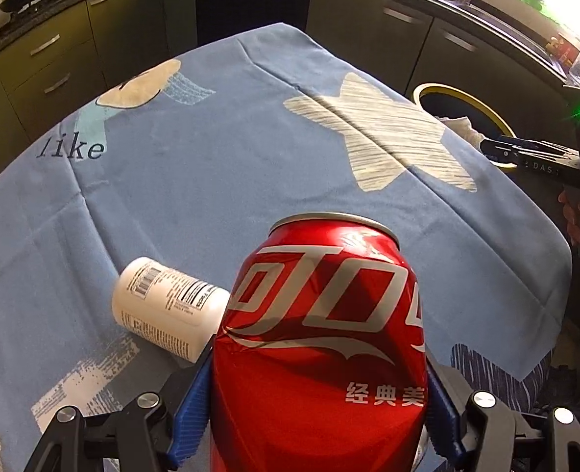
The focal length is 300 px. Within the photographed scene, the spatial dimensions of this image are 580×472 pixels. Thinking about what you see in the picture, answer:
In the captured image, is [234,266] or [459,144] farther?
[459,144]

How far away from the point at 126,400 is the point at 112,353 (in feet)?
0.11

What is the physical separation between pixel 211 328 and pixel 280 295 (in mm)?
74

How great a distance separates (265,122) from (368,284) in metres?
0.26

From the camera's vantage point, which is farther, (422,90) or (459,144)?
(422,90)

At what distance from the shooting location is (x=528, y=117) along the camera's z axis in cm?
59.5

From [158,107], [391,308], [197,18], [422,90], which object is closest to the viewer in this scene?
[391,308]

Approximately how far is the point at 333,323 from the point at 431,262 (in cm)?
17.6

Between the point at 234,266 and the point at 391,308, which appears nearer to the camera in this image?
the point at 391,308

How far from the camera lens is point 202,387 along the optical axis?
0.276ft

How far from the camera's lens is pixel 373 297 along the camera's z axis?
3.33 inches

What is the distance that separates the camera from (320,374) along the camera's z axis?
0.262 ft

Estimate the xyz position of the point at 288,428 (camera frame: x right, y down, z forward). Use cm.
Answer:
(-0.1, 5.2, 7.0)

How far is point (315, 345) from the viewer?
0.273ft

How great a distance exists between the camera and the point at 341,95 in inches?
13.47

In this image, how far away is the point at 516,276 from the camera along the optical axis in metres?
0.23

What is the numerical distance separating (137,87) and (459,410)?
0.40 m

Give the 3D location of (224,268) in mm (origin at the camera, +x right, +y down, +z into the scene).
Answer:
(-47, 22, 211)

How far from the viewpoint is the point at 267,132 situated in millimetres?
291

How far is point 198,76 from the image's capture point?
0.33 m

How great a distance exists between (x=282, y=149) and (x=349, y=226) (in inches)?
7.71

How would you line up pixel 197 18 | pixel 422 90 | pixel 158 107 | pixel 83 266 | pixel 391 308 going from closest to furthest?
1. pixel 391 308
2. pixel 83 266
3. pixel 158 107
4. pixel 422 90
5. pixel 197 18

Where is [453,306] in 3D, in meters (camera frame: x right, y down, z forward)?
(0.128, 0.053, 0.207)
